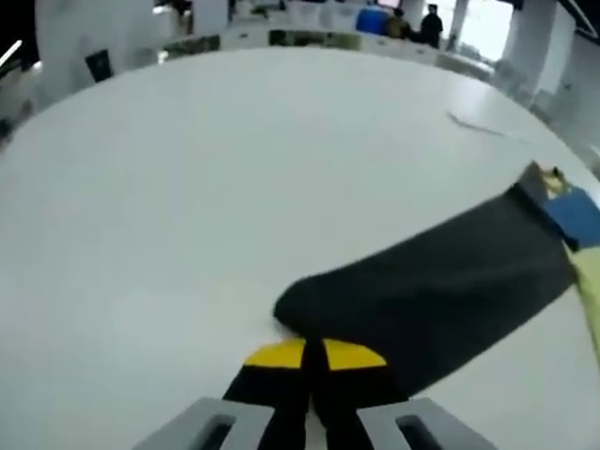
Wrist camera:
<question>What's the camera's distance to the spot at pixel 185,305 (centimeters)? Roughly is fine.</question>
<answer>14 cm.</answer>
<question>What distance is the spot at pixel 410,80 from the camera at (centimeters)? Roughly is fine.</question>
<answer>53 cm.</answer>
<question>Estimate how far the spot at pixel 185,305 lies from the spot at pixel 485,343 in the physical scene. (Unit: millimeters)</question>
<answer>193 mm.</answer>
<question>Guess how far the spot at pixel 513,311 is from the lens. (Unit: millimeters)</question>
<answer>124 mm.</answer>
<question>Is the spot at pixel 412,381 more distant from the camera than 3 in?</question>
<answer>Yes.</answer>
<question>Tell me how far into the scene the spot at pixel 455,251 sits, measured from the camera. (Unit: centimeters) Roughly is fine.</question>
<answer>16 cm.</answer>
